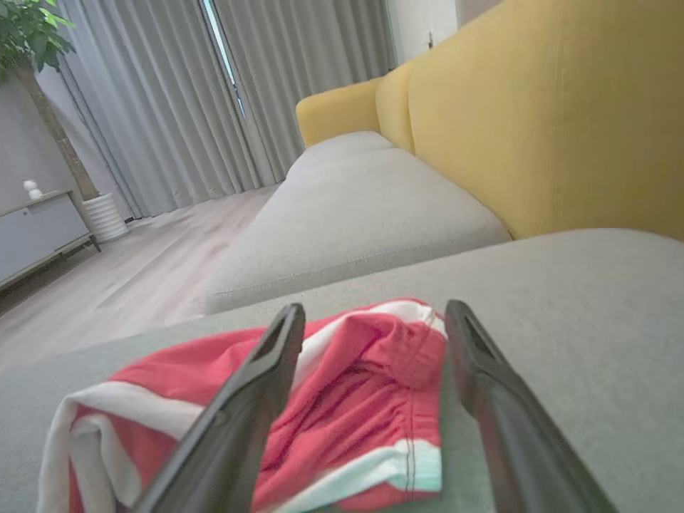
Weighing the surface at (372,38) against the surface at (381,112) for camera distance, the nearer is the surface at (381,112).
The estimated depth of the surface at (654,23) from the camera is 0.41 meters.
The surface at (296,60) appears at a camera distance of 3.31 meters.
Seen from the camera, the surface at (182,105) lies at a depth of 3.47 meters.
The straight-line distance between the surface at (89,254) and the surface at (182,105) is 1.59 meters.
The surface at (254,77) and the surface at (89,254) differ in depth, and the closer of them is the surface at (89,254).
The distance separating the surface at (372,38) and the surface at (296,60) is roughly 0.70 meters.
